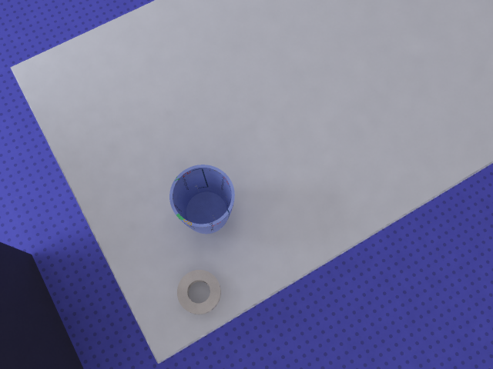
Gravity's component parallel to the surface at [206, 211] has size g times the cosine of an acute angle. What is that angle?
90 degrees
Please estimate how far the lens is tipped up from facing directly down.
18 degrees
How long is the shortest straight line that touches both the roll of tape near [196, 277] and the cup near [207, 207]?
5.3 centimeters
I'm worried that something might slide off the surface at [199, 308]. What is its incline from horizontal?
0 degrees
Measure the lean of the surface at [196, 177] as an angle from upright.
6 degrees
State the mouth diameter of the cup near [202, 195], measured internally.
7.9 centimeters
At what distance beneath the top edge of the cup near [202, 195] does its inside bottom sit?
8.5 centimeters
